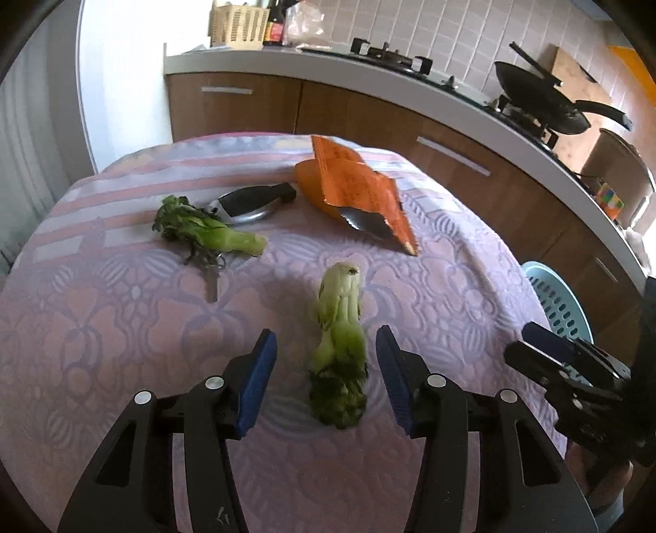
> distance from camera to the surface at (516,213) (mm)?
385 mm.
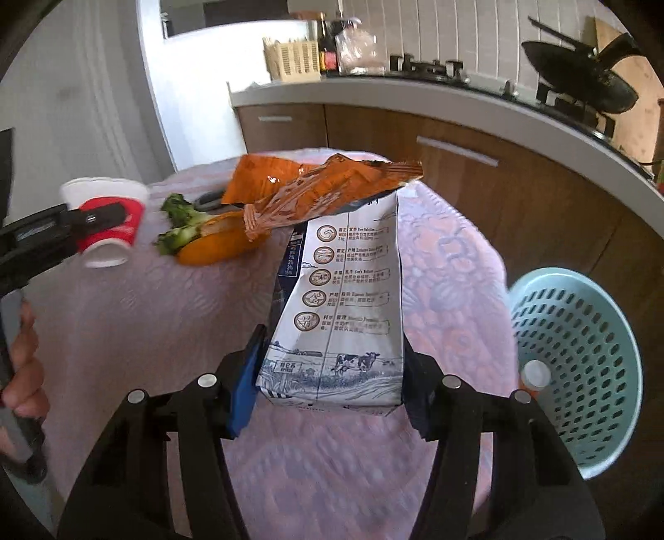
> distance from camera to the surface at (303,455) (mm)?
117 mm.
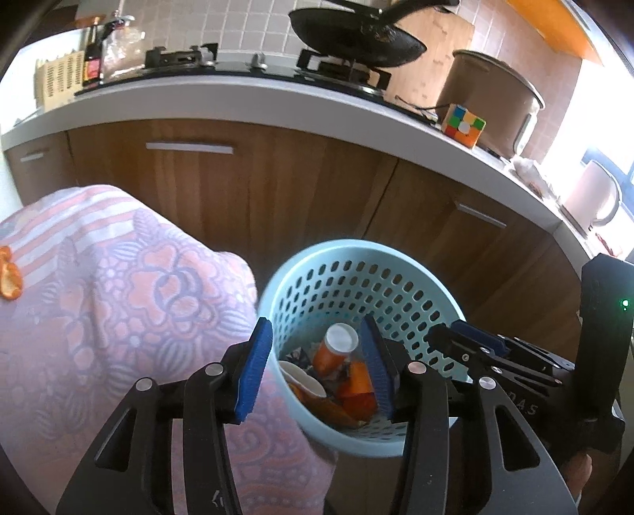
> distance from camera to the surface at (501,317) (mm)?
574 mm.
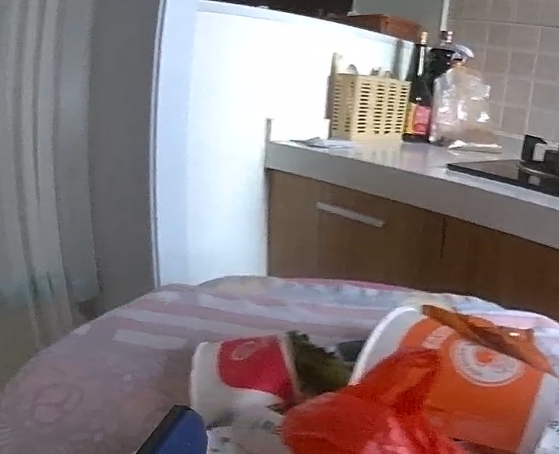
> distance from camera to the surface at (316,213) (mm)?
857 mm.
